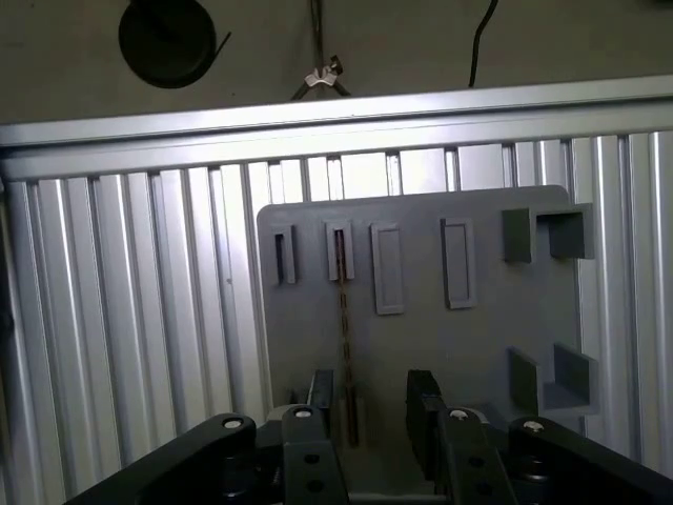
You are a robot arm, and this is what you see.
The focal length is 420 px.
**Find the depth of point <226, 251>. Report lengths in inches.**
11

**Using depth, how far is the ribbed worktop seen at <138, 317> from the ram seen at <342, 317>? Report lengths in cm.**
14

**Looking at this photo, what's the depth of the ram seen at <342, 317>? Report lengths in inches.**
11

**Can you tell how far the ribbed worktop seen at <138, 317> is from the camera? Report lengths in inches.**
11

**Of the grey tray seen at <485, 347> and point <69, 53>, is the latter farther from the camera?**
yes

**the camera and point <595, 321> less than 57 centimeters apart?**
yes

